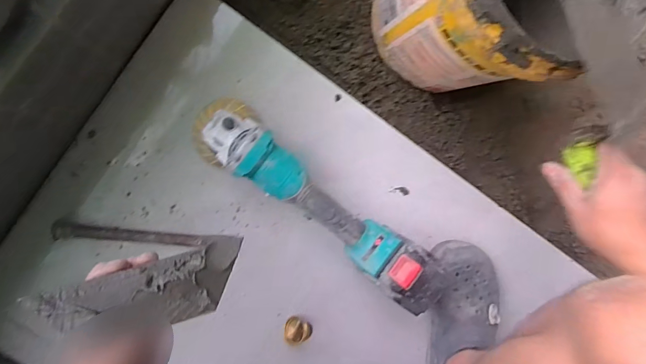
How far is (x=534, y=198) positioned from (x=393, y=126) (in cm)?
29.5

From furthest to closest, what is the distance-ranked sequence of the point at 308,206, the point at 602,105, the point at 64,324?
the point at 308,206 > the point at 602,105 > the point at 64,324

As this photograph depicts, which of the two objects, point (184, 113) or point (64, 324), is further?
point (184, 113)

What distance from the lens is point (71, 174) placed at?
49.7cm

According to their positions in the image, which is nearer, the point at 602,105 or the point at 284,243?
the point at 602,105

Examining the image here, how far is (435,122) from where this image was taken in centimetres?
60.1

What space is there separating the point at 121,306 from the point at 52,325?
0.162ft

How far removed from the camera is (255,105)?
0.528 m

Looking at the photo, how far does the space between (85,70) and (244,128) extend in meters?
0.193

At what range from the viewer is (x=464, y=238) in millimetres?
607

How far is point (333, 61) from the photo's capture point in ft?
1.879

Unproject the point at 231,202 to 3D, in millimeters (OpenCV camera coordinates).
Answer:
(-133, 29, 542)

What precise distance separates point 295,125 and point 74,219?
32.6cm

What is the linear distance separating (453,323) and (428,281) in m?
0.113

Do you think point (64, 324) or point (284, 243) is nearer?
point (64, 324)

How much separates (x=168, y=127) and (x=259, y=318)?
0.312 metres

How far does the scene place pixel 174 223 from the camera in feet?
1.739

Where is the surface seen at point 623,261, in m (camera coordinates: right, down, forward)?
(0.295, 0.079, 0.384)

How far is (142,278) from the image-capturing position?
305 millimetres

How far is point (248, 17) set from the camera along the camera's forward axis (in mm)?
556

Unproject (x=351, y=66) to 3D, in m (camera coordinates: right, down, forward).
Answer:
(0.043, -0.175, 0.577)

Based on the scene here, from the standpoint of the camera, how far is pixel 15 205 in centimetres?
45.4

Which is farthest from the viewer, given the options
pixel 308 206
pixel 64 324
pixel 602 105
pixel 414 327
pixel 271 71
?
pixel 414 327
